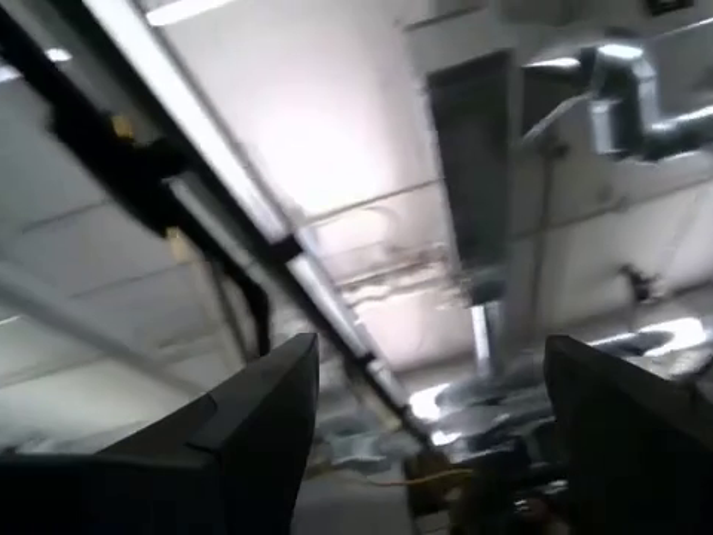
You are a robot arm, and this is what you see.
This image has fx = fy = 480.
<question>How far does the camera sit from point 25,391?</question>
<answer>12.8 ft.</answer>
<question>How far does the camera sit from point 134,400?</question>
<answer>14.1 ft.</answer>
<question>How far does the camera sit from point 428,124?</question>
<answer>6.3 ft.</answer>
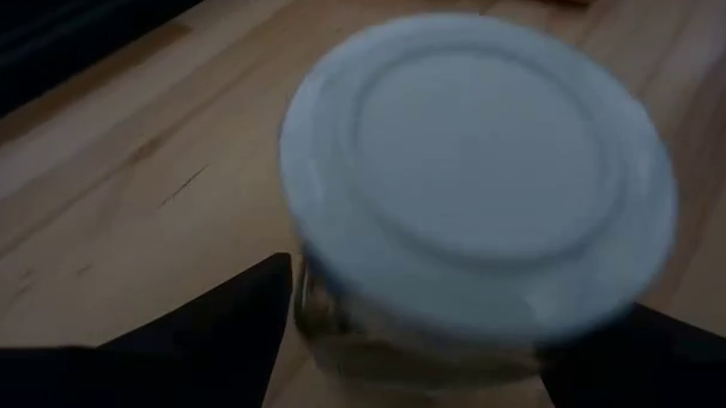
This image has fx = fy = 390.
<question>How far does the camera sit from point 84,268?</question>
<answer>0.5 ft.</answer>
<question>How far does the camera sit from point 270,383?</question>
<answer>0.4 ft.</answer>
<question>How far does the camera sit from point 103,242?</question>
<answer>0.5 ft.</answer>
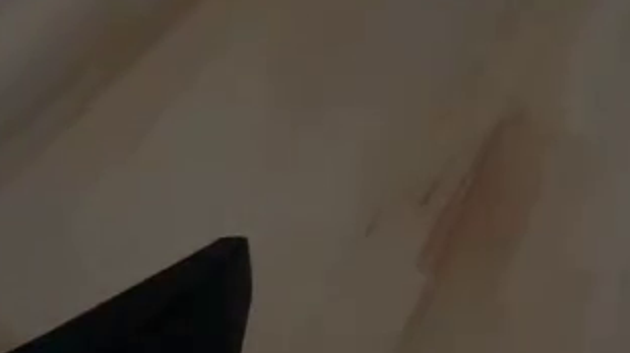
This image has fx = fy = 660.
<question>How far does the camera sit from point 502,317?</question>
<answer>0.6 ft.</answer>
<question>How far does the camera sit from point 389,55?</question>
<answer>0.8 ft.</answer>
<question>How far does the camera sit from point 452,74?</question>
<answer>0.7 ft.</answer>
